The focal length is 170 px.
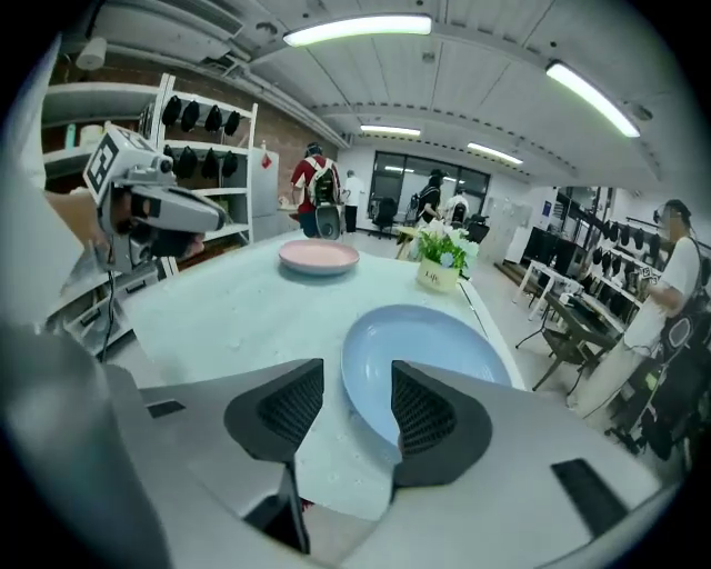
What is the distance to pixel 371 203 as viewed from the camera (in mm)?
5000

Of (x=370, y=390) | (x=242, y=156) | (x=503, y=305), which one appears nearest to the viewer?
(x=370, y=390)

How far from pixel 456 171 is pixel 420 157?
3.618ft

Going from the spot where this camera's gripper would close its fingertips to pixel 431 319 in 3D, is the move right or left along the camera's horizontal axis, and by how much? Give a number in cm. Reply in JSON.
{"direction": "right", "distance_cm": 15.2}

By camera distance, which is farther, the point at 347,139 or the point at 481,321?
the point at 347,139

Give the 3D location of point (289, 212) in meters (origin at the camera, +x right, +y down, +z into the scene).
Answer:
(-1.119, -1.087, 2.589)

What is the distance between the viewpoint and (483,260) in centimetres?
418.6

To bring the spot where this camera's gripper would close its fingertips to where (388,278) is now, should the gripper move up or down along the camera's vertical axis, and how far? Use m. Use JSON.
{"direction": "up", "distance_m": 0.053}

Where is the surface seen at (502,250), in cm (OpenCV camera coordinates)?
(410.9, -78.1, 385.5)

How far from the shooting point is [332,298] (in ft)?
1.182

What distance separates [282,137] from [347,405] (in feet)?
12.417

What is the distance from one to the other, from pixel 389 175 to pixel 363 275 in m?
5.193

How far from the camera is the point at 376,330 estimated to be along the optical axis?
0.927ft

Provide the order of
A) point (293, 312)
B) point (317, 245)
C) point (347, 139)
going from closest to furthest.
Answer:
point (293, 312) < point (317, 245) < point (347, 139)

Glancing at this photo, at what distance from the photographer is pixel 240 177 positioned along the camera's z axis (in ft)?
4.957

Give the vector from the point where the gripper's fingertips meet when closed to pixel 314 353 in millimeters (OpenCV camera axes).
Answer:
(-54, 56, 122)

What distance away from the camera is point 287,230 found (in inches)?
105.34

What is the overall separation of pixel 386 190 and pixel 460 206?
248.6 centimetres

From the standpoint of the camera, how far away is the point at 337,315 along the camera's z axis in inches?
12.32

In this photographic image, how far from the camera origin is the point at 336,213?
81.19 inches

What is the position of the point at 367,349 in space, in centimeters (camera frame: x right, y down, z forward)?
(1.6, 11.0, 24.7)

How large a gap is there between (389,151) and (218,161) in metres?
4.648

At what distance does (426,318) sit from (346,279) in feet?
0.745

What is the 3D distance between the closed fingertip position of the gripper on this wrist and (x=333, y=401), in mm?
112

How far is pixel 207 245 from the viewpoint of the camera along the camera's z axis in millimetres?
1684

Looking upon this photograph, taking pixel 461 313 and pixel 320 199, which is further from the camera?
pixel 320 199

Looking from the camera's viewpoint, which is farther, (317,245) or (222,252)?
(222,252)
